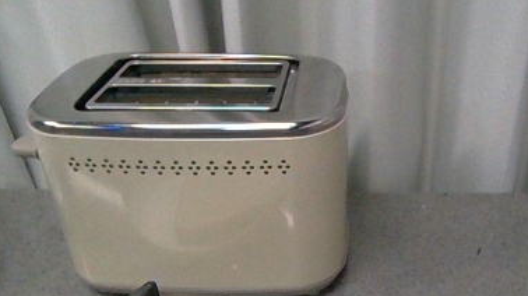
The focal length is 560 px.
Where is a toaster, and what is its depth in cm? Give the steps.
Pixel: (197, 166)
Opposite edges: (46, 175), (345, 175)
Size in pixels = 345 - 46 = 299 px
Physical size: about 23.4 cm
Distance = focal length * physical size / size in pixels = 560 * 23.4 / 299 = 43.8 cm
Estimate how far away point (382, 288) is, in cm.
51.0
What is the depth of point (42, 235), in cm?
58.8
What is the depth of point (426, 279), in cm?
52.0
